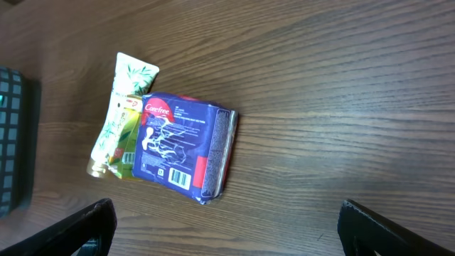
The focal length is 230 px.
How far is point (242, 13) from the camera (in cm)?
32.8
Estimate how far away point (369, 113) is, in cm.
24.4
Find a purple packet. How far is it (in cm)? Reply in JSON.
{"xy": [187, 127], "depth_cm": 28.5}
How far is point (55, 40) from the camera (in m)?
0.583
